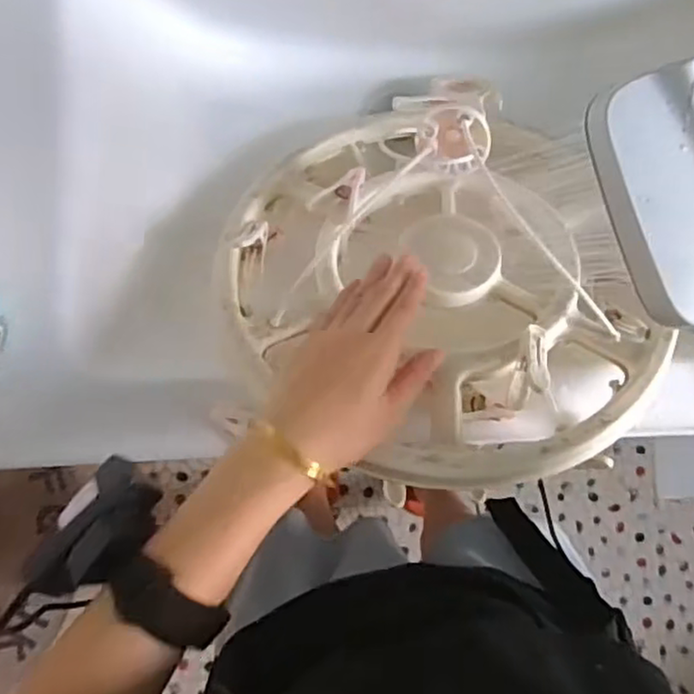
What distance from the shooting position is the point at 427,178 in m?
0.566

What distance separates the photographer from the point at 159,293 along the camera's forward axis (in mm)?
535

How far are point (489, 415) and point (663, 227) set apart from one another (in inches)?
8.17

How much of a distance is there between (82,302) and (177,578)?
0.234 meters

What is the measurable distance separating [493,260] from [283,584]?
1.086ft

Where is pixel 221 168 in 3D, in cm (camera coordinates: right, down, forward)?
(-10.2, -15.2, 56.6)

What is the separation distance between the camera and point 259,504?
373 mm

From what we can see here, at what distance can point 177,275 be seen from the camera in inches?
21.33

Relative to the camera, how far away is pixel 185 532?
14.23 inches

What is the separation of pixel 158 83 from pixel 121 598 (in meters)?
0.363

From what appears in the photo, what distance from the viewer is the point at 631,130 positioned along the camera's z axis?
0.292m

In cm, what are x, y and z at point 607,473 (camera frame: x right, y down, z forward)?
(52.2, 24.5, 132.6)

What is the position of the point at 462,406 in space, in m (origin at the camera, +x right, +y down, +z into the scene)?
(0.084, 0.040, 0.480)

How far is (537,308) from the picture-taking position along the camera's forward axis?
0.494 meters

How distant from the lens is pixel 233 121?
0.564 meters

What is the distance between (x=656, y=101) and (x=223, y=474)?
0.947ft

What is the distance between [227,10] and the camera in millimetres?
520
